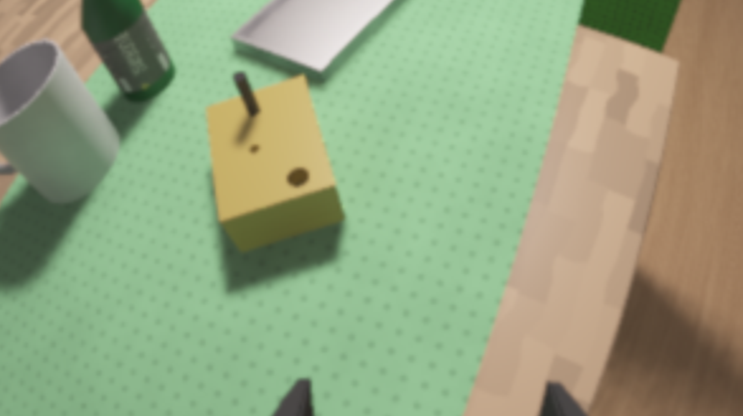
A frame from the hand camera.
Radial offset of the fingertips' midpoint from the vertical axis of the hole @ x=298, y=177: 17.1 cm
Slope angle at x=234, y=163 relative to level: 0 deg
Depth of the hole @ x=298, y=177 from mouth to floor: 1.4 cm
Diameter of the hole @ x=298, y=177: 1.5 cm
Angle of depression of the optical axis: 58 deg
